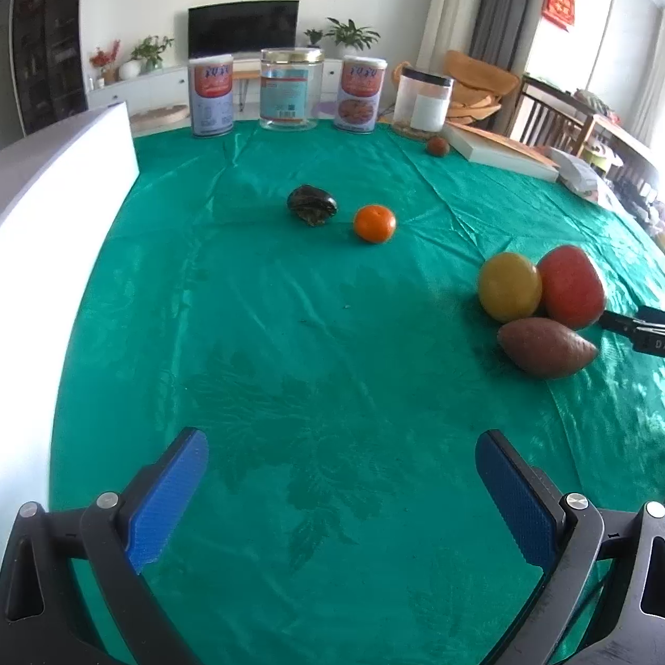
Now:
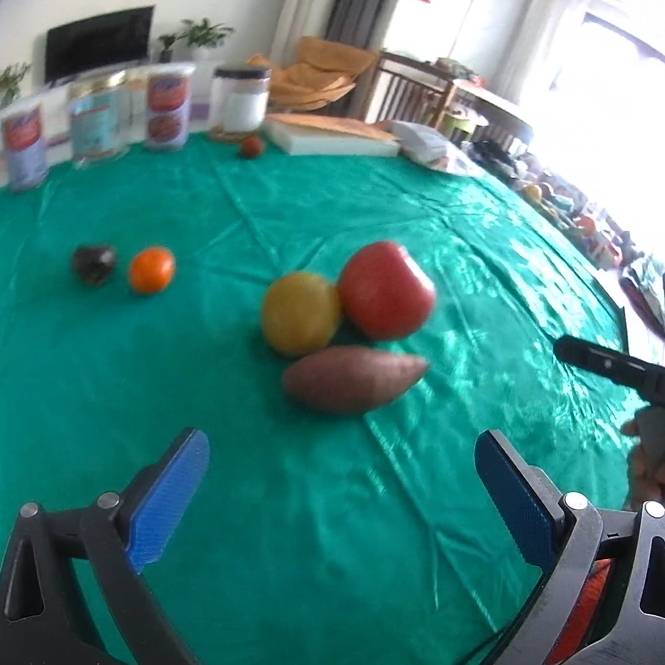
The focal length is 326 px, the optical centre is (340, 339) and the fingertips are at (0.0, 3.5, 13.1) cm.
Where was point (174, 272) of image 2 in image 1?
[394, 231]
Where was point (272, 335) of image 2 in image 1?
[488, 299]
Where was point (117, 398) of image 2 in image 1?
[342, 321]
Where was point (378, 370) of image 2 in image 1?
[571, 342]
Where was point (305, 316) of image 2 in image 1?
[521, 288]
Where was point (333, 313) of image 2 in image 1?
[538, 293]
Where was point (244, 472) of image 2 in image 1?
[454, 407]
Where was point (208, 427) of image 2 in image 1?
[428, 364]
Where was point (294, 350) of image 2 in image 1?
[505, 315]
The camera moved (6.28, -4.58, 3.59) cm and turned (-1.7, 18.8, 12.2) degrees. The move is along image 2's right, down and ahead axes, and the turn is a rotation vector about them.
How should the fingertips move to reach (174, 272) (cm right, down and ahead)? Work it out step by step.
Match in image 1: (394, 231)
Lens distortion: too large to triangulate
Depth ~ 22.5 cm
Right of the camera ~ -12.8 cm
Down from the camera ~ -5.2 cm
Offset = (right, down, depth) - fingertips = (-12.8, -5.2, 22.5) - (0.0, 3.5, 13.1) = (-12.8, -8.7, 9.4) cm
Would the fingertips close on that exact spot? no
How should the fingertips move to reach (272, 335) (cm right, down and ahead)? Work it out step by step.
Match in image 1: (488, 299)
Lens distortion: too large to triangulate
Depth ~ 19.2 cm
Right of the camera = (x - centre x) * depth / focal length = (272 - 340) * 19.2 / 326 = -4.0 cm
Down from the camera = (y - centre y) * depth / focal length = (335 - 339) * 19.2 / 326 = -0.2 cm
Offset = (right, down, depth) - fingertips = (-4.0, -0.2, 19.2) - (0.0, 3.5, 13.1) = (-4.0, -3.7, 6.1) cm
Would the fingertips close on that exact spot? no
